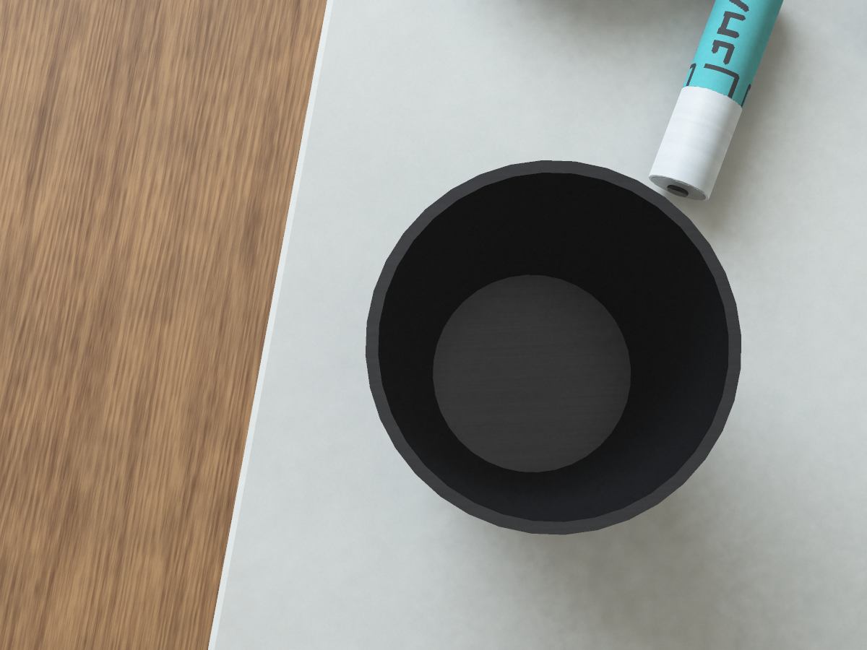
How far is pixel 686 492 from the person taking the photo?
0.513 meters

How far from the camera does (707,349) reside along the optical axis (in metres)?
0.442

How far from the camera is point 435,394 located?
1.678 feet

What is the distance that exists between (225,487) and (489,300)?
91.9 centimetres

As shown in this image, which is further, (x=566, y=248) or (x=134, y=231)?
(x=134, y=231)

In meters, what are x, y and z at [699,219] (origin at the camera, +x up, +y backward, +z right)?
(0.031, -0.521, 0.077)

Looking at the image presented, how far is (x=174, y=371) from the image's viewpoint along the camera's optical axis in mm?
1414

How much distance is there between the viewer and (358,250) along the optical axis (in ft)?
1.705

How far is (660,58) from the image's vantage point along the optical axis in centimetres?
52.6

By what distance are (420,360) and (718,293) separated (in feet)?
0.315

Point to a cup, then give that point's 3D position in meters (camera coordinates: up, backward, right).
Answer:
(553, 347), at (-0.007, -0.513, 0.034)

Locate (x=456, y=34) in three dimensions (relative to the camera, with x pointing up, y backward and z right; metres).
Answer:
(0.085, -0.526, 0.007)

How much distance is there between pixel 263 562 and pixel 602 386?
109 millimetres

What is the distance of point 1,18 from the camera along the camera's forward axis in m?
1.443

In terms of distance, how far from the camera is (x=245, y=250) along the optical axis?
1.425m

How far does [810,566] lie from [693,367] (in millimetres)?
92

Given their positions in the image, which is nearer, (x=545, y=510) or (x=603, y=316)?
(x=545, y=510)
